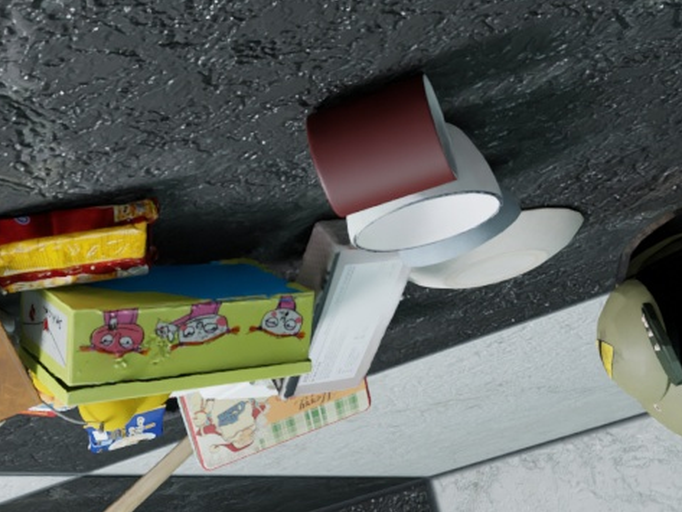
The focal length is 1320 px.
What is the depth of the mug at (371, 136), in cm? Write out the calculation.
Edge pixels: (314, 166), (444, 122)
Physical size ≈ 9.4 cm
Apparent size = sqrt((444 - 314)^2 + (166 - 122)^2) = 137 px
Depth = focal length * physical size / apparent size = 1320 * 9.4 / 137 = 90.6 cm
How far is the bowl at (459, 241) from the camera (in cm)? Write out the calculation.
Edge pixels: (413, 266), (519, 202)
Physical size ≈ 10.1 cm
Apparent size = sqrt((519 - 413)^2 + (266 - 202)^2) = 124 px
Depth = focal length * physical size / apparent size = 1320 * 10.1 / 124 = 107.5 cm
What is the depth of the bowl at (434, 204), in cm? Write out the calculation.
Edge pixels: (355, 245), (471, 140)
Physical size ≈ 11.7 cm
Apparent size = sqrt((471 - 355)^2 + (245 - 140)^2) = 156 px
Depth = focal length * physical size / apparent size = 1320 * 11.7 / 156 = 99.0 cm
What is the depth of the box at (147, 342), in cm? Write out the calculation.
Edge pixels: (18, 344), (315, 303)
Physical size ≈ 24.7 cm
Apparent size = sqrt((315 - 18)^2 + (344 - 303)^2) = 300 px
Depth = focal length * physical size / apparent size = 1320 * 24.7 / 300 = 108.7 cm
